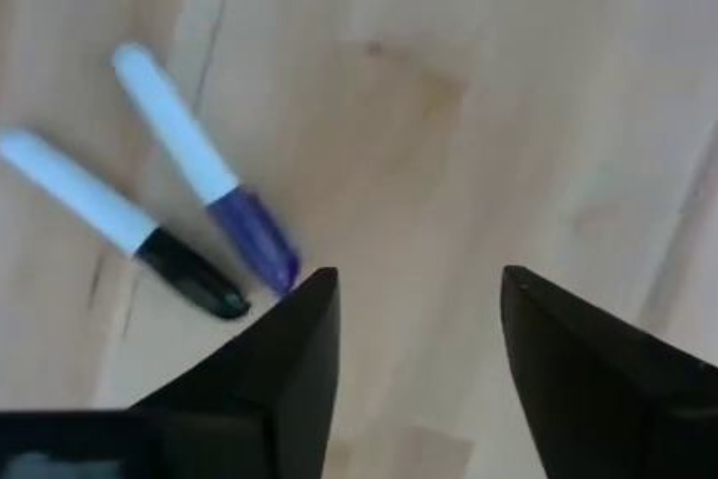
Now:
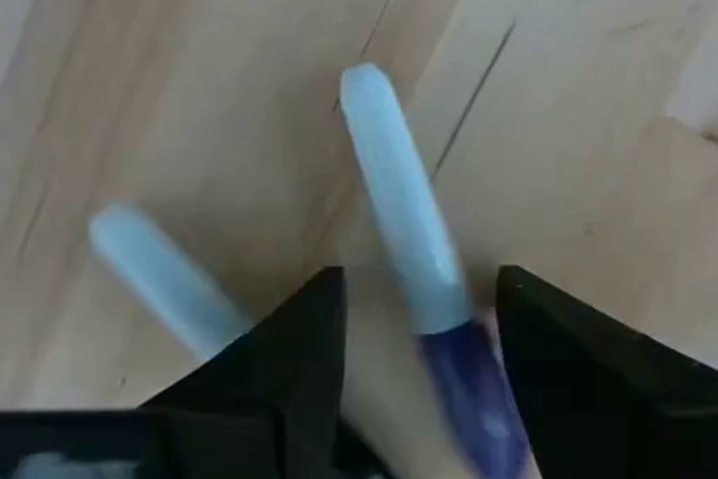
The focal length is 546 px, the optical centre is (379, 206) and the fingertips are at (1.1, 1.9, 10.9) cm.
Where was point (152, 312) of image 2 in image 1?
[52, 195]
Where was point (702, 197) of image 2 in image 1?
[374, 91]
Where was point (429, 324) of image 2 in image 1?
[214, 195]
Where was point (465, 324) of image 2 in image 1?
[232, 192]
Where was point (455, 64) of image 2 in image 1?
[193, 28]
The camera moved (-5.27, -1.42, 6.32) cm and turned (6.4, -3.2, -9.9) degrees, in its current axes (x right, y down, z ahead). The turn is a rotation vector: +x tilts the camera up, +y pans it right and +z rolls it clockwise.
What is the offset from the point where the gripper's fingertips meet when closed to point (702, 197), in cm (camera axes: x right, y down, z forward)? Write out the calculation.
In image 1: (374, 91)
Lens distortion: small
With the camera's turn undone = (374, 91) rotated by (-6.4, 3.2, 9.9) degrees = (419, 156)
Shift in x = 419 - 702 = -283 px
Pixels from centre = 419 - 379 = 40 px
Depth = (focal length * move right - pixels from centre * move ahead) / shift = (546 * (-5.27) - 40 * 6.32) / (-283) = (-2877.42 - 252.8) / (-283) = -3130.22 / (-283) = 11.1 cm
Right of the camera = (x - centre x) * depth / focal length = (702 - 379) * 11.1 / 546 = 6.6 cm
Down from the camera = (y - centre y) * depth / focal length = (197 - 206) * 11.1 / 546 = -0.2 cm
From the fingertips = (right, down, depth) - fingertips = (6.6, -0.2, 11.1) - (1.1, 1.9, 10.9) = (5.5, -2.1, 0.2) cm
Between the fingers? no
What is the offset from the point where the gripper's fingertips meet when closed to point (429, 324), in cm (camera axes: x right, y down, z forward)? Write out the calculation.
In image 1: (214, 195)
Lens distortion: small
With the camera's turn undone = (214, 195) rotated by (-6.4, 3.2, 9.9) degrees = (246, 230)
Shift in x = 246 - 429 = -183 px
Pixels from centre = 246 - 379 = -133 px
Depth = (focal length * move right - pixels from centre * move ahead) / shift = (546 * (-5.27) - (-133) * 6.32) / (-183) = (-2877.42 - (-840.56)) / (-183) = -2036.86 / (-183) = 11.1 cm
Right of the camera = (x - centre x) * depth / focal length = (429 - 379) * 11.1 / 546 = 1.0 cm
Down from the camera = (y - centre y) * depth / focal length = (324 - 206) * 11.1 / 546 = 2.4 cm
From the fingertips = (right, down, depth) - fingertips = (1.0, 2.4, 11.1) - (1.1, 1.9, 10.9) = (-0.1, 0.5, 0.2) cm
Between the fingers? yes
